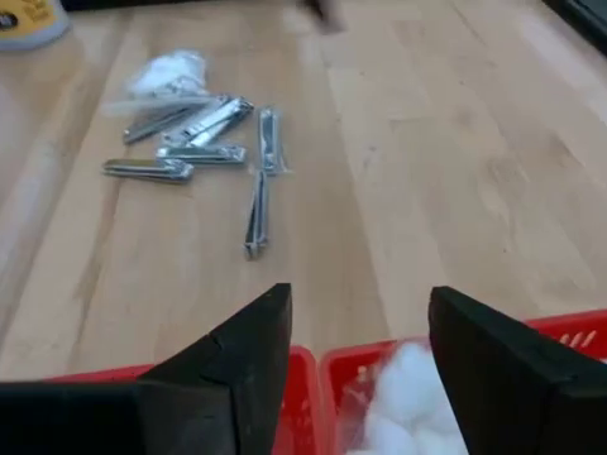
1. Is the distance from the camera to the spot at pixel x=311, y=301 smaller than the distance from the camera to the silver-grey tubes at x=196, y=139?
yes
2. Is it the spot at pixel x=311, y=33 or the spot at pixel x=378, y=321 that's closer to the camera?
the spot at pixel x=378, y=321
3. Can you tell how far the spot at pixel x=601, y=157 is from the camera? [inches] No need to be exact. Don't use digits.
thirteen inches
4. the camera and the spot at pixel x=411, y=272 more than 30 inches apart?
no
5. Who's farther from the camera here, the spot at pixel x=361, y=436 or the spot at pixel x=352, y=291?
the spot at pixel x=352, y=291
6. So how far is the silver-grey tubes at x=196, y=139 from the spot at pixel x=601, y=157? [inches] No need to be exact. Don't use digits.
fourteen inches
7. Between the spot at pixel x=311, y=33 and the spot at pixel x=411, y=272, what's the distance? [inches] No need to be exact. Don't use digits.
fourteen inches
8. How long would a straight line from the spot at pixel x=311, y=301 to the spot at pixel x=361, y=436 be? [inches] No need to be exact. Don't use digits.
four inches
